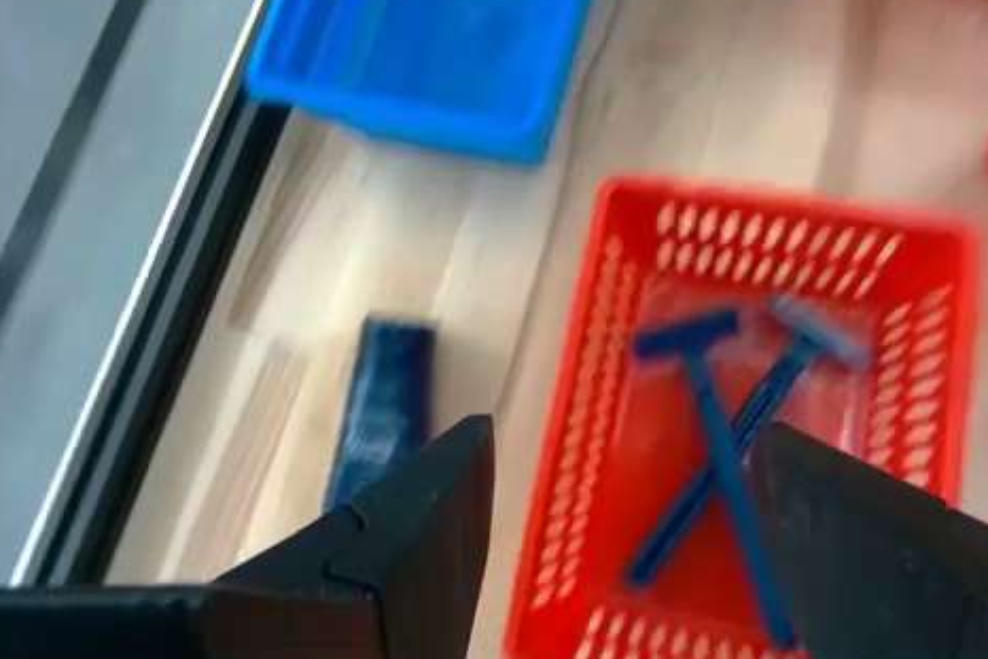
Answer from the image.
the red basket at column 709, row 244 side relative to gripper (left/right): right
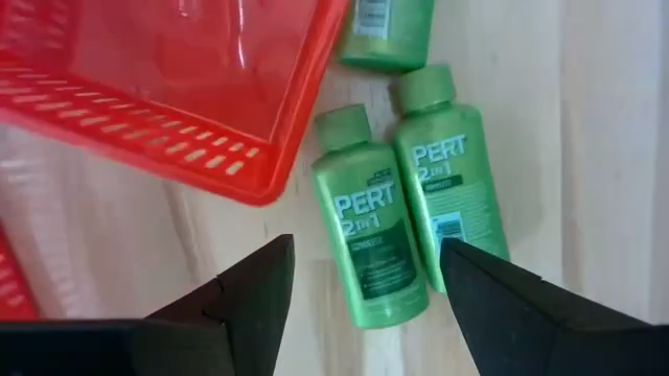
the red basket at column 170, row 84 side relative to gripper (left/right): left
